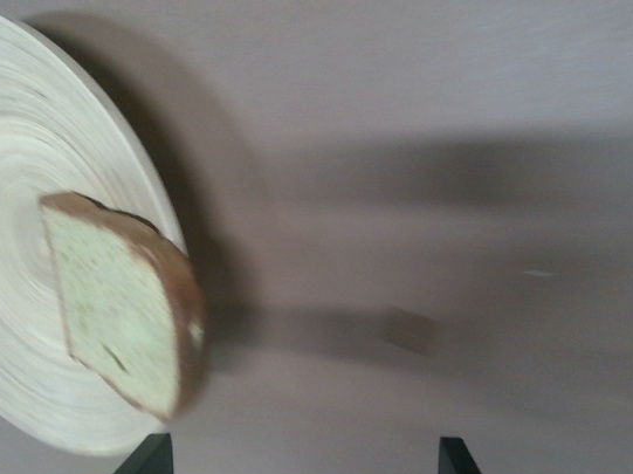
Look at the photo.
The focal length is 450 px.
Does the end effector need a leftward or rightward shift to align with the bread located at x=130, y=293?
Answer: The bread located at x=130, y=293? left.
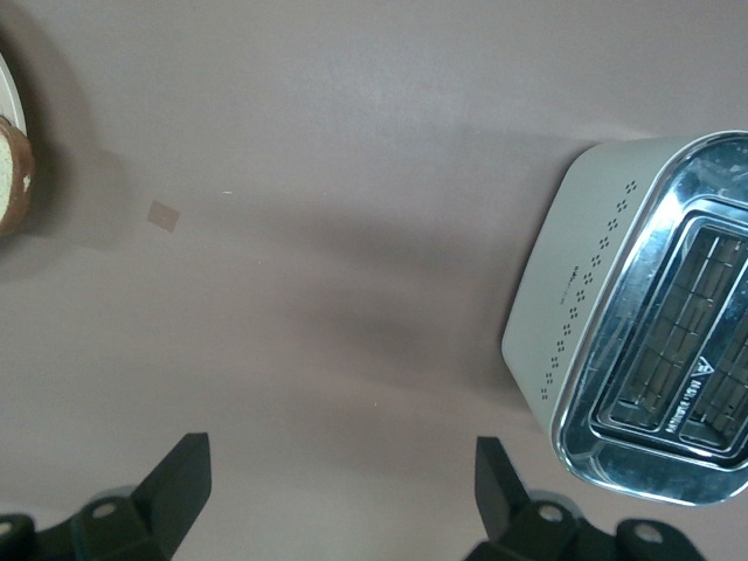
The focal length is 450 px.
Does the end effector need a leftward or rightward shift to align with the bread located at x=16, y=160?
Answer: The bread located at x=16, y=160? left.
